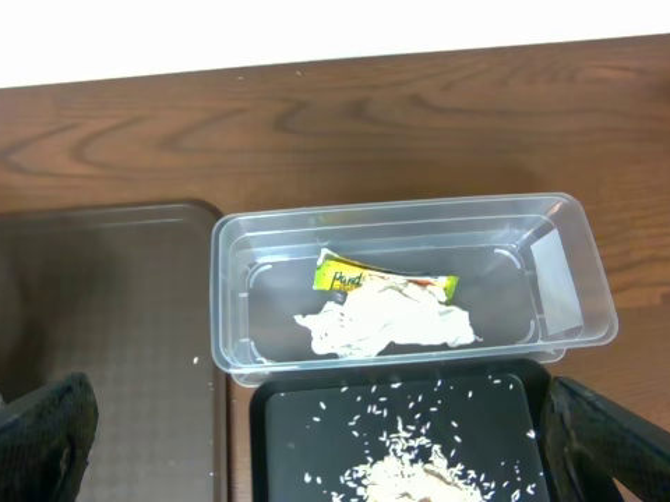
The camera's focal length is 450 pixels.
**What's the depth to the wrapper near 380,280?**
44.4cm

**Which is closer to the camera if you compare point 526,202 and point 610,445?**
Point 610,445

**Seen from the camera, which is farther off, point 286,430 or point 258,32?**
Point 258,32

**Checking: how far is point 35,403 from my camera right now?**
7.4cm

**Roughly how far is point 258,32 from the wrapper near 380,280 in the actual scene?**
32.4cm

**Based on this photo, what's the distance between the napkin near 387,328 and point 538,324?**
15.4cm

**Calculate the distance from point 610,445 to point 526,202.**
35.7cm

